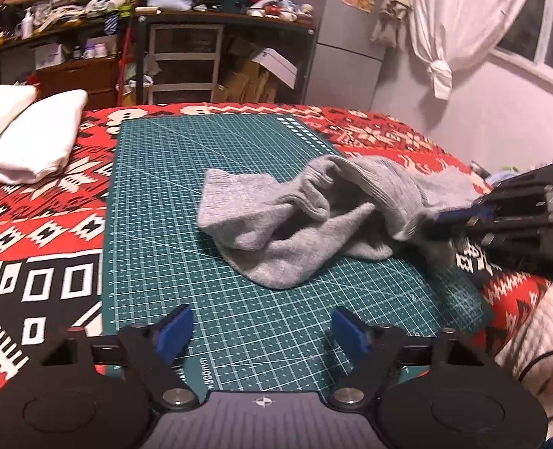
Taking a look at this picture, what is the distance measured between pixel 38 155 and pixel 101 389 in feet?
0.98

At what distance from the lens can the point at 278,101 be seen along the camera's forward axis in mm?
1752

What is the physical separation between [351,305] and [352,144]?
12.38 inches

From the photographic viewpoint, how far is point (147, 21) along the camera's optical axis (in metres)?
1.08

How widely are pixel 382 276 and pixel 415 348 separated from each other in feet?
0.45

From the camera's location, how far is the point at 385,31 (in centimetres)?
135.4

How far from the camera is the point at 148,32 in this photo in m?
1.35

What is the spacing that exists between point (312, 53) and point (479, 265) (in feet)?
5.26

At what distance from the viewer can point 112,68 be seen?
1.24 meters

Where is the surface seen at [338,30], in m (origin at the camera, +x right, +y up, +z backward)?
(0.369, 1.141, -1.390)

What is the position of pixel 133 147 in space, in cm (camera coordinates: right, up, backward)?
(-17.2, 9.5, -30.9)

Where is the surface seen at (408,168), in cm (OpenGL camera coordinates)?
(20.2, 8.7, -40.6)

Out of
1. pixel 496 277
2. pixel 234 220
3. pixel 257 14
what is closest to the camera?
pixel 234 220

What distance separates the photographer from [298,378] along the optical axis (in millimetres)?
139

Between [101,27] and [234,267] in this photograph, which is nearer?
[234,267]

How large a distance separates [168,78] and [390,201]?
1.86 meters

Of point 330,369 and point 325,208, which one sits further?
point 325,208

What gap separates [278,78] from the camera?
1566 mm

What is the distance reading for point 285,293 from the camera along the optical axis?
0.18 meters

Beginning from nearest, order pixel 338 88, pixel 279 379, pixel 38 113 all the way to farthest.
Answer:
pixel 279 379, pixel 38 113, pixel 338 88

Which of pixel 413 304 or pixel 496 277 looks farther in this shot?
pixel 496 277

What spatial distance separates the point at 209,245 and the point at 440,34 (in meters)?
1.65

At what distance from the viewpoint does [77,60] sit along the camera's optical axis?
1.14m
